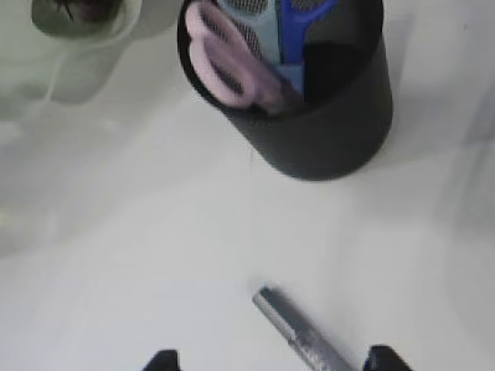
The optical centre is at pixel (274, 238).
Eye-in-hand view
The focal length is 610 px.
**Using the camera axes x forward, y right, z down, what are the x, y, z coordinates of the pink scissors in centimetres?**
24.5, -1.4, -6.3

